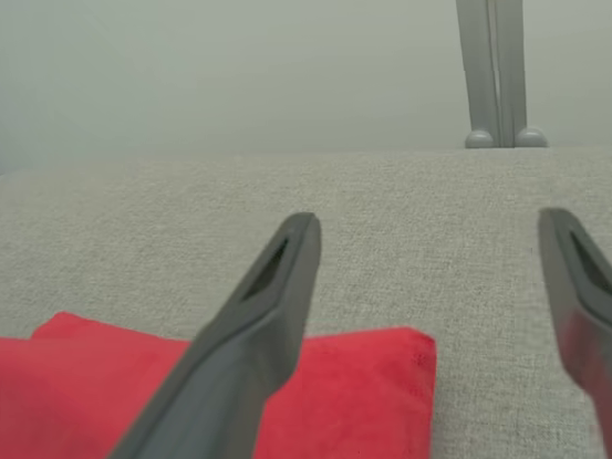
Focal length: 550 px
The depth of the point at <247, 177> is 457 millimetres.
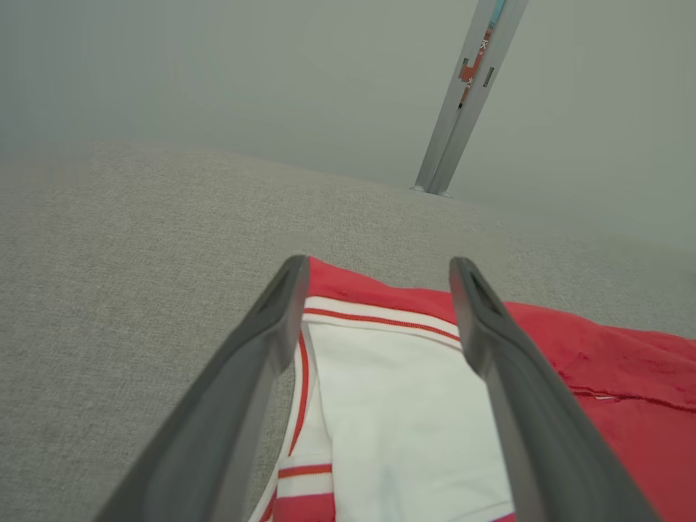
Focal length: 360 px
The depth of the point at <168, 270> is 256 millimetres.
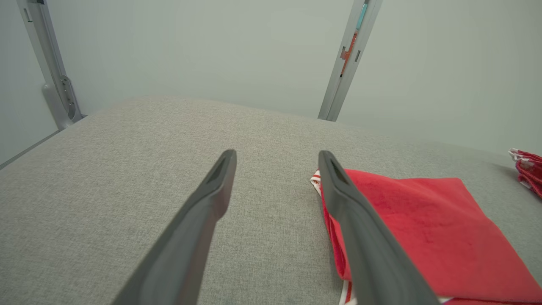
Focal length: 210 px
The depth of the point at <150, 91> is 775 millimetres.
